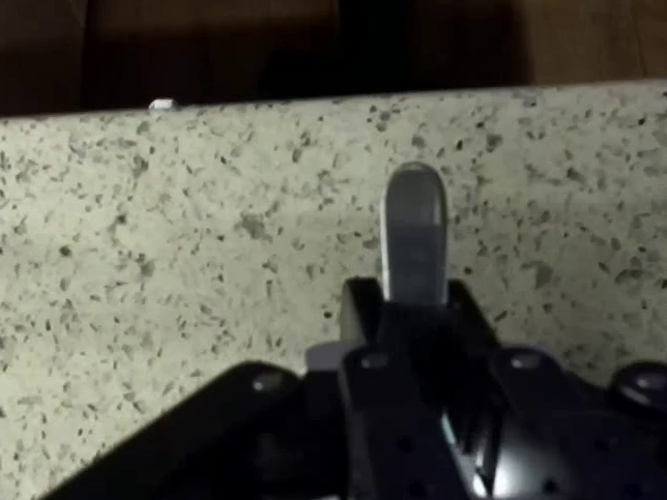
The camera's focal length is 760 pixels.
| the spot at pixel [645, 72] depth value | 1137 millimeters. |
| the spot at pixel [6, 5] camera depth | 859 millimeters. |
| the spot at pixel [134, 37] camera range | 1174 millimeters. |
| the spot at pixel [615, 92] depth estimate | 234 millimeters. |
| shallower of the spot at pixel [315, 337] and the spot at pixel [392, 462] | The spot at pixel [392, 462]. |
